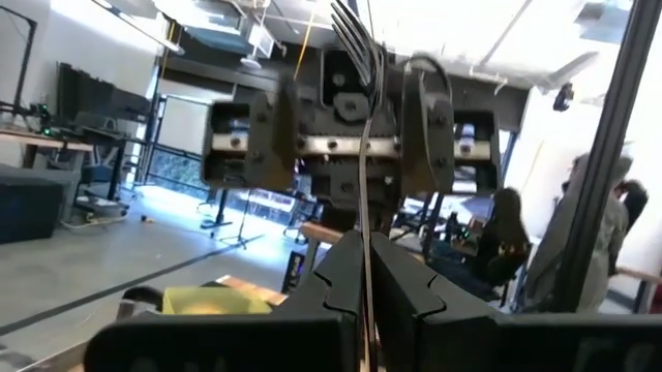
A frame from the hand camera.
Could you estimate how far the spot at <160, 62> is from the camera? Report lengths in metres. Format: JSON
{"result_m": 5.090}

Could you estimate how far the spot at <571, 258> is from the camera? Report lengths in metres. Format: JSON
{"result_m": 0.620}

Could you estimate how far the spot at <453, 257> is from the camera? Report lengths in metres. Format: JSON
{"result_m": 2.309}

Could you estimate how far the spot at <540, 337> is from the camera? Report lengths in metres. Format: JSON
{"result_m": 0.035}

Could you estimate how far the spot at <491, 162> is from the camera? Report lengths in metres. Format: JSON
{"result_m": 0.201}

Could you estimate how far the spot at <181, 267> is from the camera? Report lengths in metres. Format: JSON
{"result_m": 3.070}

